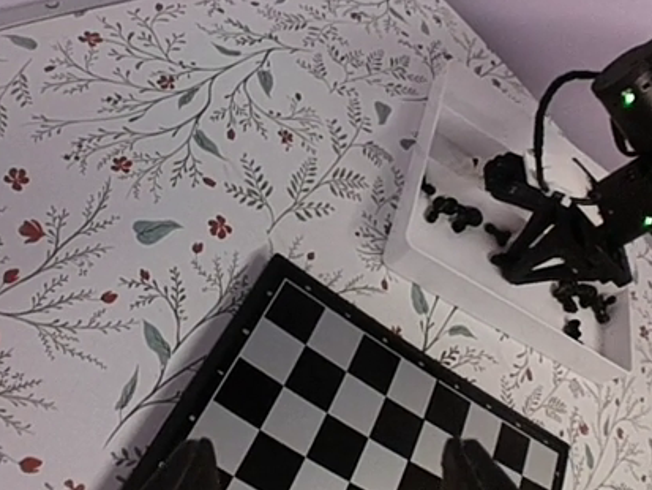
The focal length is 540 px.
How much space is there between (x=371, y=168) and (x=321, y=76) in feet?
0.341

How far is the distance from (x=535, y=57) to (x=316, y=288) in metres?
0.530

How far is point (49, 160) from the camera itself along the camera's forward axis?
0.325m

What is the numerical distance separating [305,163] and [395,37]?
0.807ft

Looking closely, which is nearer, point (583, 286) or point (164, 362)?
point (164, 362)

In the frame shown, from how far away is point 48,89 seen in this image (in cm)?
34.6

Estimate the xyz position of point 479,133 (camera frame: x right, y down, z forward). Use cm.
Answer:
(15.0, -10.7, 50.4)

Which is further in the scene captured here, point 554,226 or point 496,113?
point 496,113

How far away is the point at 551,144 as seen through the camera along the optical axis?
0.570 meters

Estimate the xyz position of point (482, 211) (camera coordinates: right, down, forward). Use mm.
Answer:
(144, -30, 482)

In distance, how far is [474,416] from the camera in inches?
14.26

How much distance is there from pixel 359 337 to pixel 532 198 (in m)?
0.161

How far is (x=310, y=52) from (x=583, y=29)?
39.2 centimetres

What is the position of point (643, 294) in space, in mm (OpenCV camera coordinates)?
(376, 67, 565)

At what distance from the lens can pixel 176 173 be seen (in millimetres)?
366

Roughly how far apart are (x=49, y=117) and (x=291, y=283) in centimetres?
20.6

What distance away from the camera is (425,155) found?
436 millimetres

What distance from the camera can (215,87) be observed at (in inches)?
16.51

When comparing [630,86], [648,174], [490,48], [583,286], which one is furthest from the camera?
[490,48]

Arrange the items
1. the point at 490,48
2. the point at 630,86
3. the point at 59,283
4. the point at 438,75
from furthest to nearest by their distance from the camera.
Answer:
1. the point at 490,48
2. the point at 438,75
3. the point at 630,86
4. the point at 59,283

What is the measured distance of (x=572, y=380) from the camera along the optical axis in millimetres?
445

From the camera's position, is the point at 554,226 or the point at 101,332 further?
the point at 554,226

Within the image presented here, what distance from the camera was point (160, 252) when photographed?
334 millimetres
